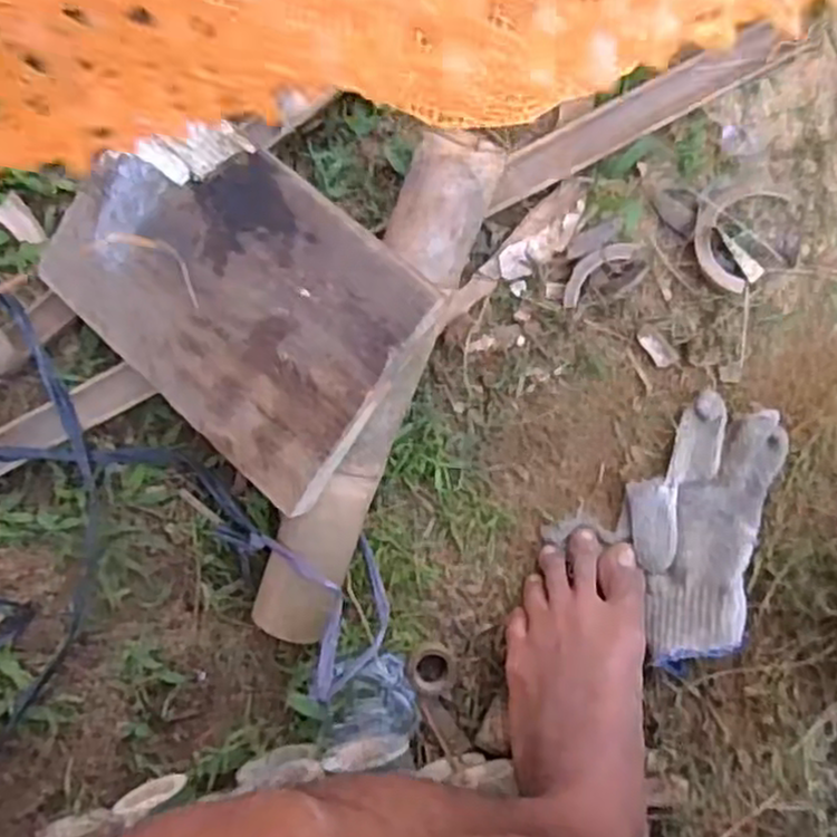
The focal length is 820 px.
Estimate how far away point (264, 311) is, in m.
0.556
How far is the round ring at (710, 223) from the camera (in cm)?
57.4
